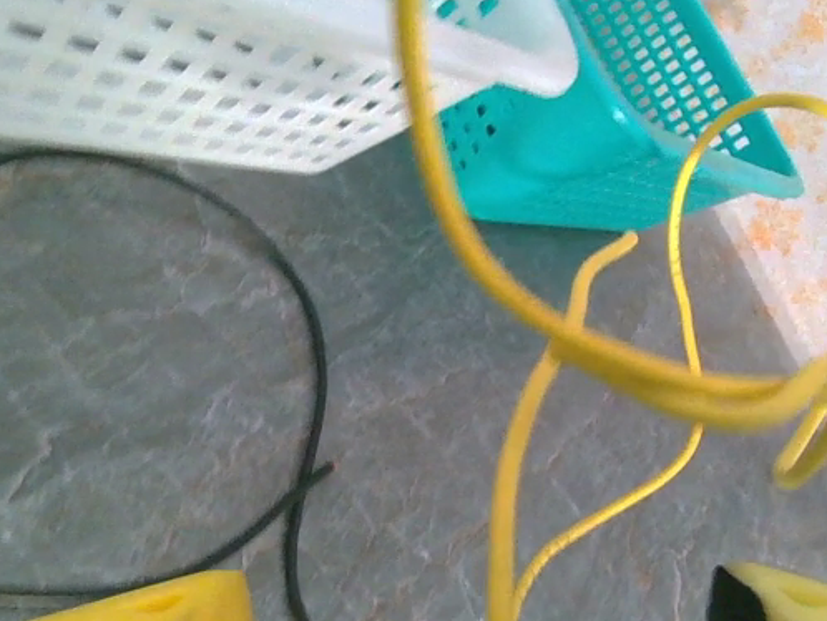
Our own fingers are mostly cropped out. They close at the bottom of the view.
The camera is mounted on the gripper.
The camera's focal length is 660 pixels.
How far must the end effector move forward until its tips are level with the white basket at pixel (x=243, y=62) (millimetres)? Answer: 106 mm
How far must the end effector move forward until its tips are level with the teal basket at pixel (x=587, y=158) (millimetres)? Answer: 200 mm
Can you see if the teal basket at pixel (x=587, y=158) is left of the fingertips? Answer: no
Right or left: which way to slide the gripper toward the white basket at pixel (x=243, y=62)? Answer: left
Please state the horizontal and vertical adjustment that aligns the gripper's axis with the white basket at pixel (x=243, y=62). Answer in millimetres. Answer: left 59 mm and up 68 mm
